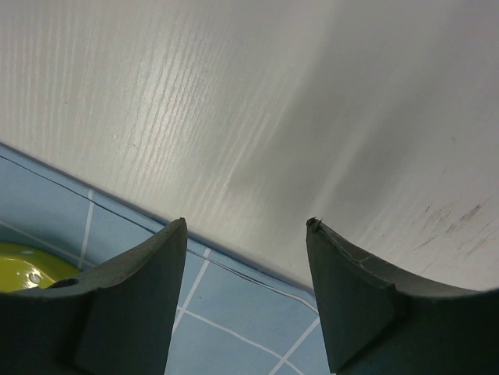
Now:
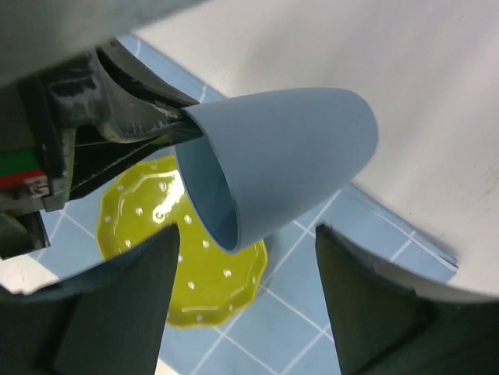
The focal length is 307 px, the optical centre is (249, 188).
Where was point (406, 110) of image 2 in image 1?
[276, 134]
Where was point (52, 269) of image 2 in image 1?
out of view
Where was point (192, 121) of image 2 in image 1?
out of view
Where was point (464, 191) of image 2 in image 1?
[390, 245]
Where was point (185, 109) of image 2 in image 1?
moved
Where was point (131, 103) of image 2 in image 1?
moved
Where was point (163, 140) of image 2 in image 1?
moved
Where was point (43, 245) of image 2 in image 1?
moved
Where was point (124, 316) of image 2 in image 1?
on the gripper
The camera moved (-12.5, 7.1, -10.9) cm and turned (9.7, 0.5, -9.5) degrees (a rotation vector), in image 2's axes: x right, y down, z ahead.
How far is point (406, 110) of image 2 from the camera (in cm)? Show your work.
Match in image 1: (276, 134)
Lens distortion: small
Without the rotation = (276, 134) rotated by (-9.7, -0.5, 9.5) degrees = (277, 191)
Shift in x = 277 - 406 = -129 px
Pixels from centre = 277 - 249 = 28 px
Depth = (focal length · move right - pixels from centre · move ahead) / shift = (307 · (-12.5) - 28 · (-10.9)) / (-129) = (-3837.5 - (-305.2)) / (-129) = -3532.3 / (-129) = 27.4 cm
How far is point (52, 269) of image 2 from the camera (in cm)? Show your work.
Match in image 1: out of view, so can't triangulate
Depth by eye ≈ 39.4 cm
